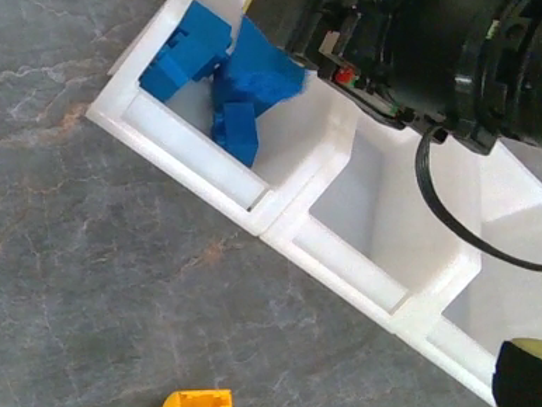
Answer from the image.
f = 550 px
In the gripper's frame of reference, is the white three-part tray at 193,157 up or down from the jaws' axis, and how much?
Move 5.6 cm down.
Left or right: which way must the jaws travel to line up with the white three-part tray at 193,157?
Confirmed: left.
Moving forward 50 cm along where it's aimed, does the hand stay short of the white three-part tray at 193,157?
No
